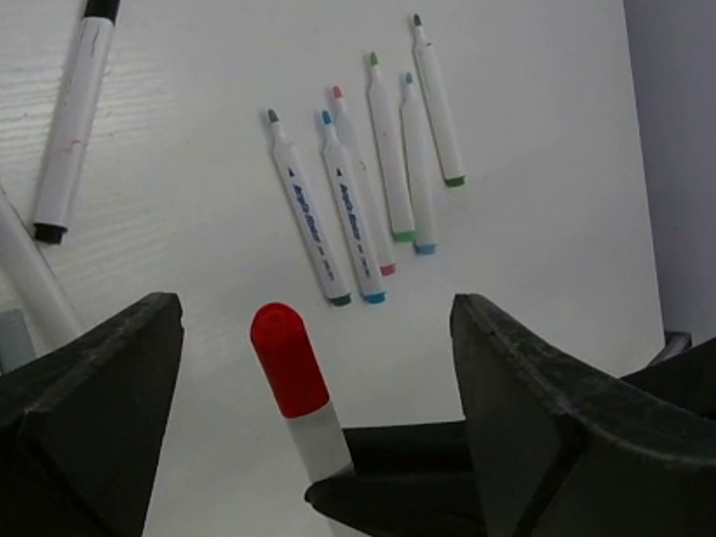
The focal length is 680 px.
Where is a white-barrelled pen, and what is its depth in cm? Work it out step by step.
Position in the image: (415, 140)
Edge pixels: (408, 74), (427, 254)
Span in the image = sqrt((427 - 408)^2 + (254 - 74)^2) = 181 px
True span ≈ 11.1 cm
Depth = focal length * true span / span in the image = 680 * 11.1 / 181 = 41.7 cm
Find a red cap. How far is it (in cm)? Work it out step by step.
Position in the image: (279, 337)
Edge pixels: (263, 368), (312, 350)
Span in the image = sqrt((312 - 263)^2 + (368 - 350)^2) = 52 px
True span ≈ 1.2 cm
Depth = focal length * true span / span in the image = 680 * 1.2 / 52 = 15.7 cm
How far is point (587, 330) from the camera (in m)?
0.587
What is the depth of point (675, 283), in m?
0.741
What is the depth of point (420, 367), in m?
0.424
